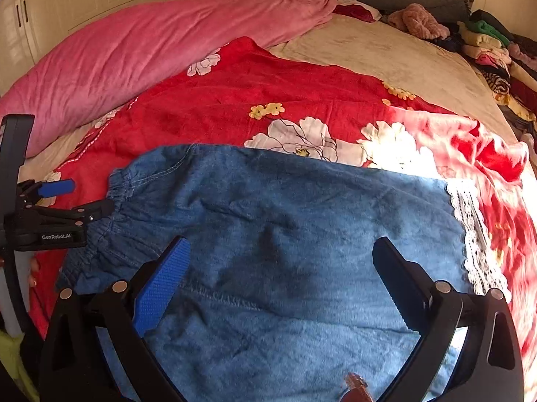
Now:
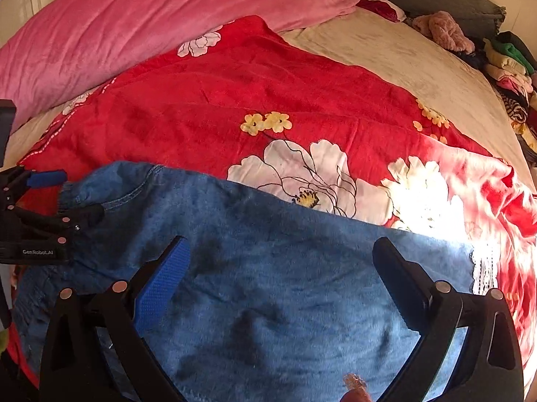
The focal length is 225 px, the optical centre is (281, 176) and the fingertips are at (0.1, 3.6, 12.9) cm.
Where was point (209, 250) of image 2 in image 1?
[237, 188]
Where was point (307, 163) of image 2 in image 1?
[298, 133]
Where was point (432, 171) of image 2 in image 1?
[399, 130]
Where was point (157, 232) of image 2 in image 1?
[199, 183]
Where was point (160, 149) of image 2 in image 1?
[192, 137]
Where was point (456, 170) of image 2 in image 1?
[420, 128]
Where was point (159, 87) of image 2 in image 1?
[180, 98]
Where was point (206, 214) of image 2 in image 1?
[232, 169]
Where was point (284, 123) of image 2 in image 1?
[279, 108]
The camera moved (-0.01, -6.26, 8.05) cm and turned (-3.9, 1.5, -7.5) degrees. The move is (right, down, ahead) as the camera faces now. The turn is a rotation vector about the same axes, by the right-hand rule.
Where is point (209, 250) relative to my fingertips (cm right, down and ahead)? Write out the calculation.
Match in image 1: (237, 188)
Lens distortion: too large to triangulate
Depth ≈ 15.0 cm
Right of the camera ≈ -5.2 cm
Down from the camera ≈ 5.3 cm
Offset = (right, down, depth) − fingertips = (-5.2, 5.3, 15.0) − (0.1, 3.6, 12.9) = (-5.3, 1.7, 2.1) cm
Would the fingertips close on that exact spot? no
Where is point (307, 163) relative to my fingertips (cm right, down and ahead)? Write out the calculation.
Match in image 1: (298, 133)
Lens distortion: small
Corrected for the turn = (298, 133) rotated by (3.9, -1.5, 7.5) degrees = (299, 119)
Parallax in y = 119 − 163 = -44 px
Pixels from centre = 119 − 176 = -57 px
Depth = (focal length × move down − pixels from centre × move ahead) / parallax = (225 × (-6.26) − (-57) × 8.05) / (-44) = (-1408.5 − (-458.85)) / (-44) = -949.65 / (-44) = 21.6 cm
Right of the camera = (x − centre x) × depth / focal length = (307 − 281) × 21.6 / 225 = 2.5 cm
Down from the camera = (y − centre y) × depth / focal length = (163 − 176) × 21.6 / 225 = -1.2 cm
Offset = (right, down, depth) − fingertips = (2.5, -1.2, 21.6) − (0.1, 3.6, 12.9) = (2.4, -4.8, 8.7) cm
Would the fingertips close on that exact spot? no
